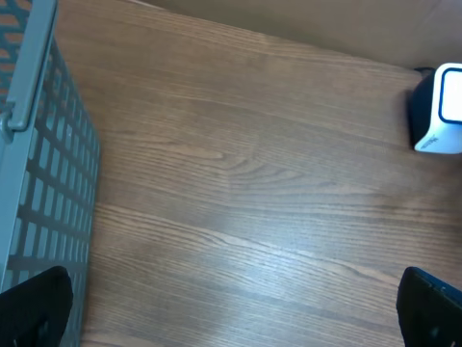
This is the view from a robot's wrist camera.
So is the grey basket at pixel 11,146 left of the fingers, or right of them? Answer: left
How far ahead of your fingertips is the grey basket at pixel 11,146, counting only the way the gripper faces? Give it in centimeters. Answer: 12.4
